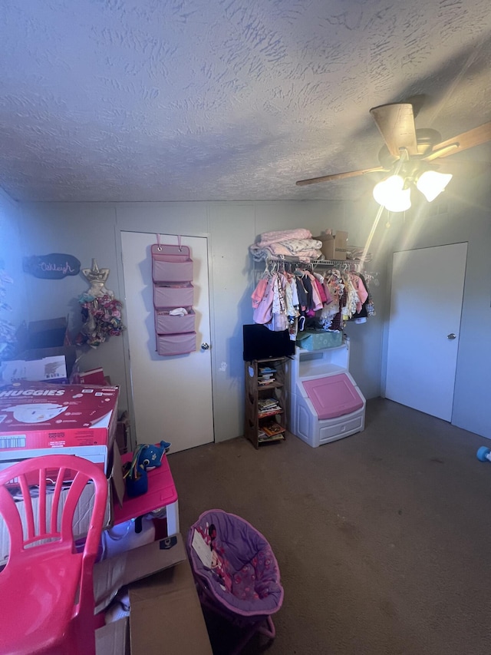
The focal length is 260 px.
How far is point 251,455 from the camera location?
97.7 inches

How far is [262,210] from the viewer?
8.54 ft

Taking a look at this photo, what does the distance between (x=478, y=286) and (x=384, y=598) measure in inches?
110

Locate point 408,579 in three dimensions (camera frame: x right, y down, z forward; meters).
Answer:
(0.88, 1.36, 1.40)

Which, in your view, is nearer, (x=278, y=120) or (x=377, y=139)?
(x=278, y=120)

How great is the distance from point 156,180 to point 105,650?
2.29 meters

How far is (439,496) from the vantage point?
76.8 inches

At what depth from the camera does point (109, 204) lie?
6.93 feet

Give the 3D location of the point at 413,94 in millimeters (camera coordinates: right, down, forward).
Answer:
(787, -1091, 1211)

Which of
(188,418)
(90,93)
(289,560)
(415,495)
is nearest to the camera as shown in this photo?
(90,93)

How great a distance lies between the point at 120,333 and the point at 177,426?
1.06m

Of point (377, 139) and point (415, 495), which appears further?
point (415, 495)

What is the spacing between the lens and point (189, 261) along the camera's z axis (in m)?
2.34

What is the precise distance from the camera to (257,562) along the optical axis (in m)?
1.33

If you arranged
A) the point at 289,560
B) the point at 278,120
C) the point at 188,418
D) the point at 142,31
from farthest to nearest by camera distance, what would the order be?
1. the point at 188,418
2. the point at 289,560
3. the point at 278,120
4. the point at 142,31

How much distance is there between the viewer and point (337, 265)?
2898mm

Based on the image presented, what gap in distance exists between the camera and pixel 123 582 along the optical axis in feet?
3.15

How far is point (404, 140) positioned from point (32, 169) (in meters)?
2.01

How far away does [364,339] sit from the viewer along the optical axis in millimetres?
3424

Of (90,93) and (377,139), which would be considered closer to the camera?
(90,93)

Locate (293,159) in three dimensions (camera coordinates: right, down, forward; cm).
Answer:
(32, -111, 170)

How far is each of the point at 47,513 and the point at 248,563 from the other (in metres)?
1.03

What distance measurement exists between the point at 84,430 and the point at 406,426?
3216mm
